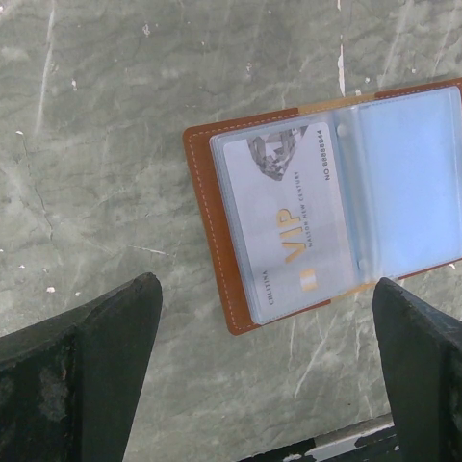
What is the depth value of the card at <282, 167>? 19.6 cm
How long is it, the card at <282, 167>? 9.0 cm
